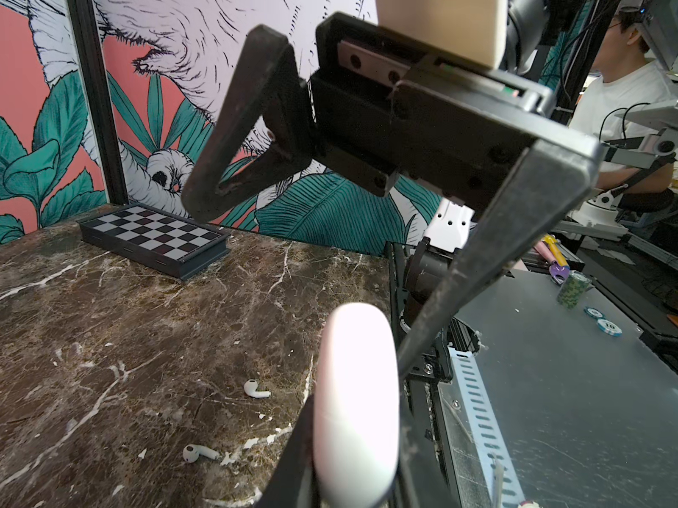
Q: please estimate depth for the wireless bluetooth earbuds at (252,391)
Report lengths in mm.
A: around 355 mm
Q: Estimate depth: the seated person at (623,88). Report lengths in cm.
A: around 62.1 cm
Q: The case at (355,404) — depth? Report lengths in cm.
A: around 6.5 cm
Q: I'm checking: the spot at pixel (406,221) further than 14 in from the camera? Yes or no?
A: yes
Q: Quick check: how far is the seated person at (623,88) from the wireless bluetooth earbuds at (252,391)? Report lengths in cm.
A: around 96.3 cm
